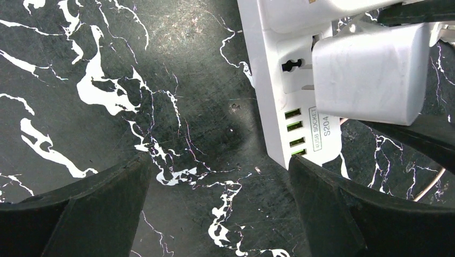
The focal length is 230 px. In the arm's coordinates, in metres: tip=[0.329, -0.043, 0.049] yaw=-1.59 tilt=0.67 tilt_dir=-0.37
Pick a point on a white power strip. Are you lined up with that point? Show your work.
White power strip: pixel (285, 25)
Spot straight below the gripper: (208, 142)
Offset right in the picture ~ 0.031 m
Offset up in the picture ~ 0.079 m
Picture right, in the arm's axes = (cos(yaw), sin(yaw)) = (cos(-1.59), sin(-1.59)) = (-0.019, -1.000)
Picture up, in the arm's axes = (-sin(yaw), cos(yaw)) = (1.000, -0.019)
Move = offset right * picture right + offset up * picture up = 0.031 * (-0.019, -1.000) + 0.079 * (1.000, -0.019) = (0.078, -0.033) m
New position = tip + move = (0.329, -0.043) + (0.078, -0.033) = (0.407, -0.076) m
Length of the move = sqrt(0.078**2 + (-0.033)**2) = 0.085 m
Lined up (within 0.02 m)? 0.085 >= 0.02, so no
